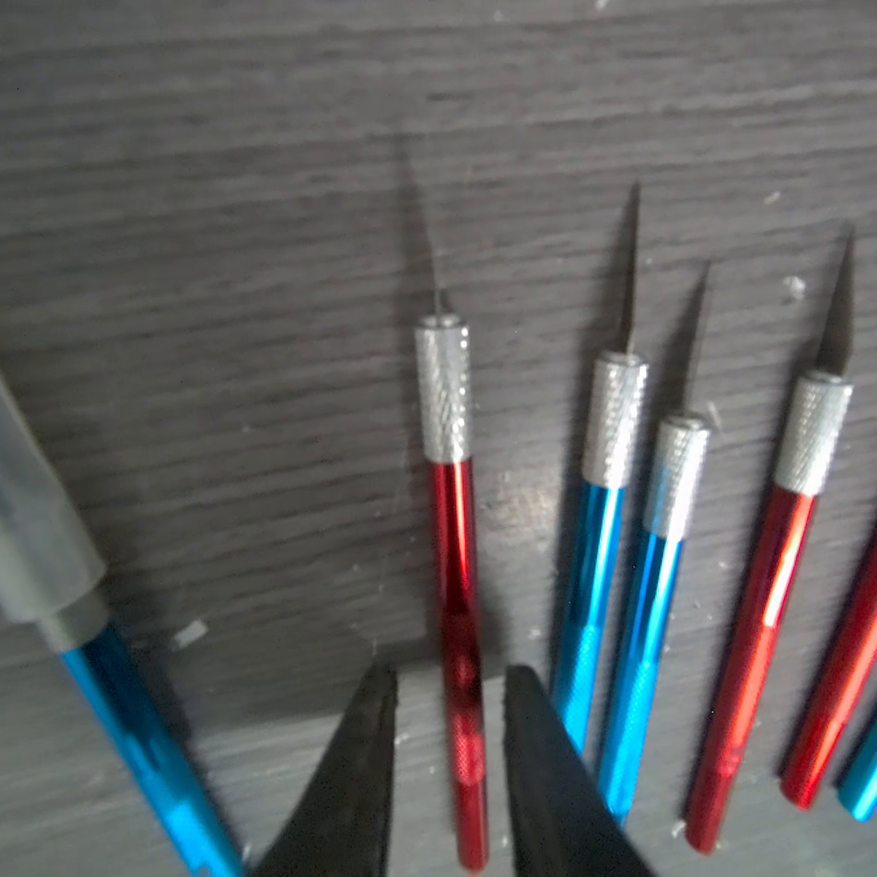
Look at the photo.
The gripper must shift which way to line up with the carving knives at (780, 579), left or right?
right
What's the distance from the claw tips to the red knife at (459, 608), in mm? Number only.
23
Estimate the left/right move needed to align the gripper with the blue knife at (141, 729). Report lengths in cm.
left 5.0
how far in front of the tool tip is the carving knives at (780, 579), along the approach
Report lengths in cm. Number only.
1.0
